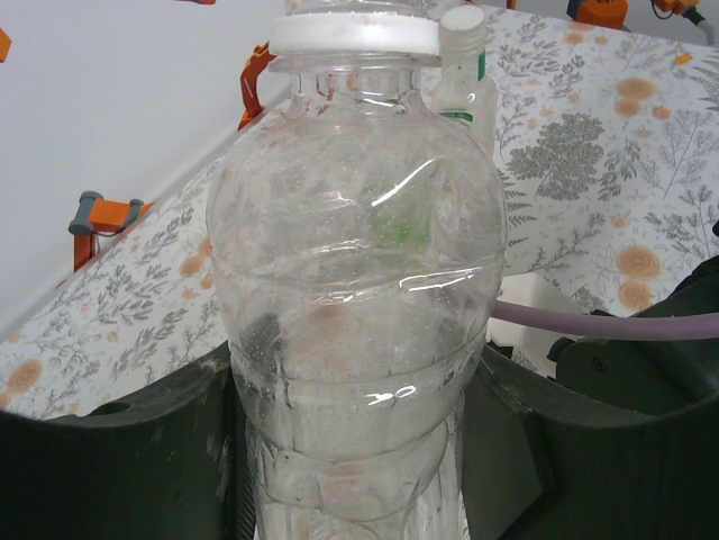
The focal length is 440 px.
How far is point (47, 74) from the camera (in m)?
0.49
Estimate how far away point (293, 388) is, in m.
0.07
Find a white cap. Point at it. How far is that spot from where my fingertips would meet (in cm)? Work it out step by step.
Where the fingertips would meet: pixel (359, 326), depth ≈ 14.9 cm
White cap: pixel (308, 33), depth ≈ 6.9 cm
Forward = object depth − fingertip depth = 6.9 − 14.9 = -8.0 cm
Right of the fingertips ≈ -0.9 cm
Down from the fingertips ≈ -5.6 cm
Distance = √(forward² + right² + down²) = √((-8.0)² + (-0.9)² + (-5.6)²) = 9.8 cm
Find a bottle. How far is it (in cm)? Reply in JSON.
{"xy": [465, 98], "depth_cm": 42.5}
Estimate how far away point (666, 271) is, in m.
0.43
